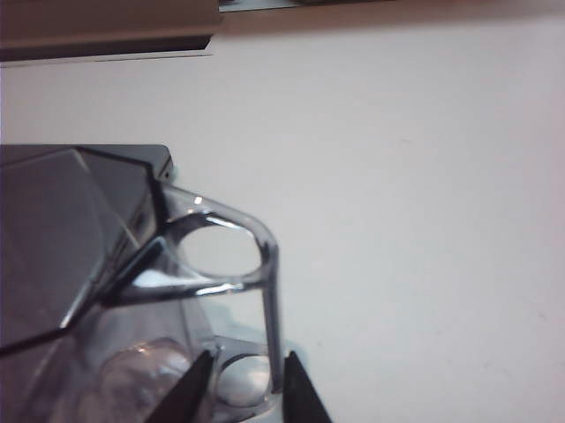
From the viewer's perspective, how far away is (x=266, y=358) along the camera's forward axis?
17.7cm

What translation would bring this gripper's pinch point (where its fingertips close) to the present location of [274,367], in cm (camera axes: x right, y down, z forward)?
(0.4, 3.1, 7.7)

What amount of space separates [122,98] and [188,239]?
0.23m

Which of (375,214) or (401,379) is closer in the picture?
(401,379)

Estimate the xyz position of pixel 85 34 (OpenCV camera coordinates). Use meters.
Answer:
(-0.281, -0.244, 0.560)

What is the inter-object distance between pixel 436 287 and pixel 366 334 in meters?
0.04

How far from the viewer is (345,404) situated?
163 mm

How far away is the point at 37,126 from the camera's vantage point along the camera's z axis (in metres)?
0.37

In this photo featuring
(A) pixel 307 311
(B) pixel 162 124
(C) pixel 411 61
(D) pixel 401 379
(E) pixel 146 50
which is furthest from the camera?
(E) pixel 146 50

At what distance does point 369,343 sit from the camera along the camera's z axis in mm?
181

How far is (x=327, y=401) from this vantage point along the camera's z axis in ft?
0.54

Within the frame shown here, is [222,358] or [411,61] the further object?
[411,61]

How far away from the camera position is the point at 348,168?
0.910 feet

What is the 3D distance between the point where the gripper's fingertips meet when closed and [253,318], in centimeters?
10.2

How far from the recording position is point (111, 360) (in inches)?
7.05

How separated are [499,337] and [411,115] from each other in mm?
196

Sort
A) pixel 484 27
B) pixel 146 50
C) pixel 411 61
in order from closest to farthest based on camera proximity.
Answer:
1. pixel 411 61
2. pixel 484 27
3. pixel 146 50

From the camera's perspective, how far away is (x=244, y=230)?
242mm

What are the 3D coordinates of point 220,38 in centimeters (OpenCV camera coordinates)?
(-8.3, -21.2, 49.7)

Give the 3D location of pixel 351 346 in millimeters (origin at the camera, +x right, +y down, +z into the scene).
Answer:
(29, 61, 181)

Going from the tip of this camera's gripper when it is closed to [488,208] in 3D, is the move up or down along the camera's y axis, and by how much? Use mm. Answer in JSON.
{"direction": "up", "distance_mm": 38}

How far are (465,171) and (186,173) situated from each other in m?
0.19

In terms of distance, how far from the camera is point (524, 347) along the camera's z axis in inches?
6.79

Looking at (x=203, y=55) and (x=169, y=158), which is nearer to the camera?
(x=169, y=158)

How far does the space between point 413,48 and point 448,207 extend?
0.813 feet

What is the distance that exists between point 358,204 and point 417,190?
38 mm

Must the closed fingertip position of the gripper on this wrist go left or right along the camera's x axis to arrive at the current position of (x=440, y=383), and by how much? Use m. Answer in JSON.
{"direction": "right", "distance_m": 0.072}
